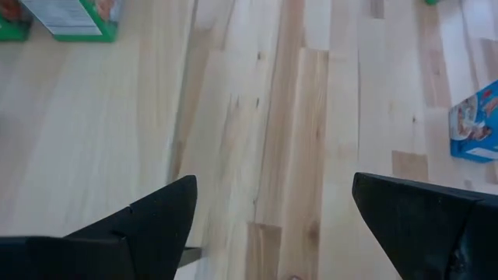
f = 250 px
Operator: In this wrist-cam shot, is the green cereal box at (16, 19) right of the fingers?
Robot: No
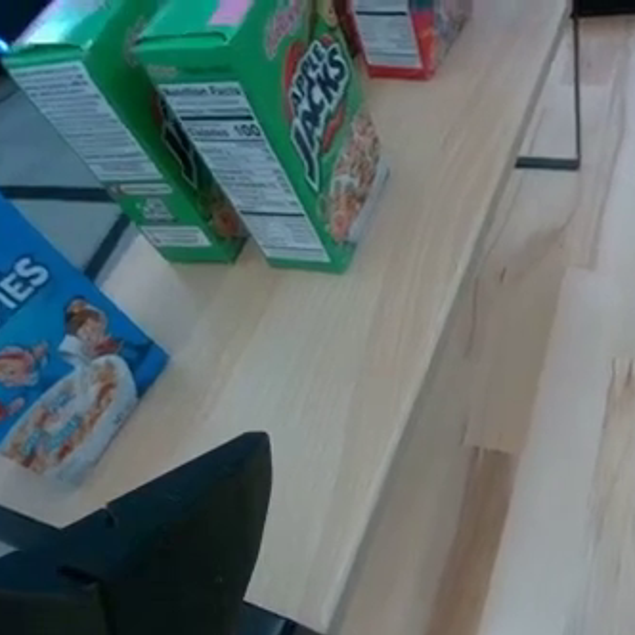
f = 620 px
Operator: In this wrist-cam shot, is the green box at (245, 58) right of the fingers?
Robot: No
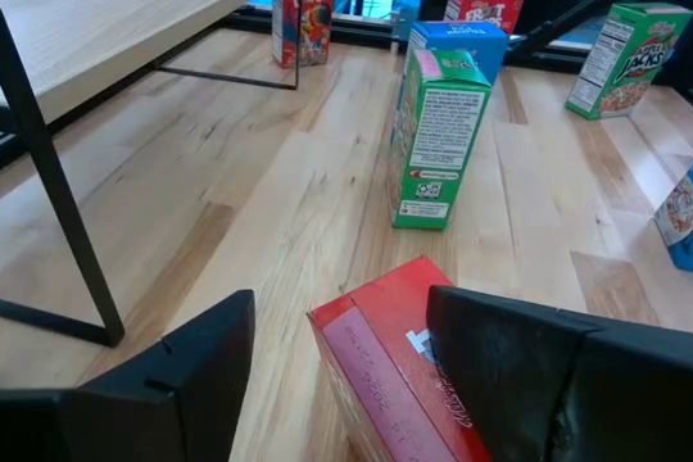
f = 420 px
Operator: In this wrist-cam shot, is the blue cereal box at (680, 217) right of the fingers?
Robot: Yes
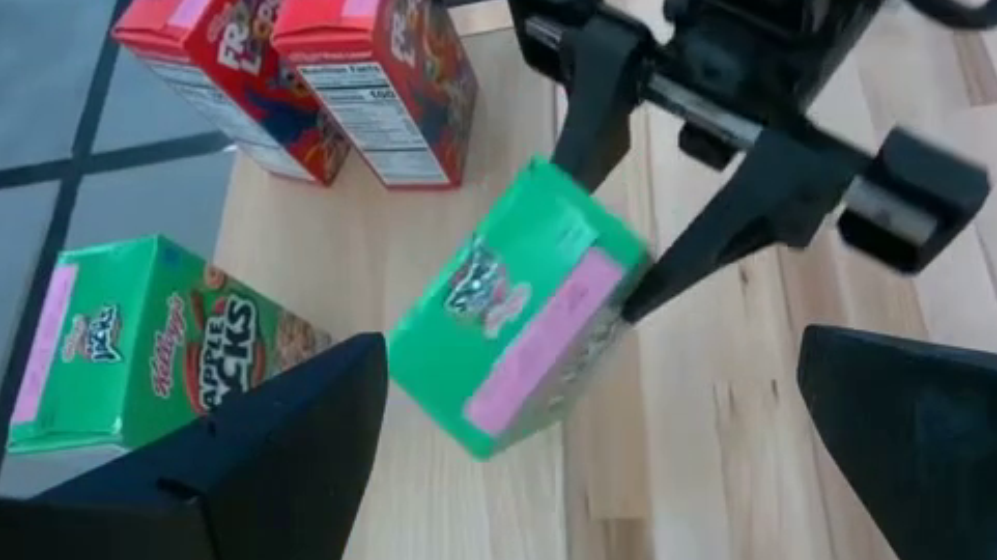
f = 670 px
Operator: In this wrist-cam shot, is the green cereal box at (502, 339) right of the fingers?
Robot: No
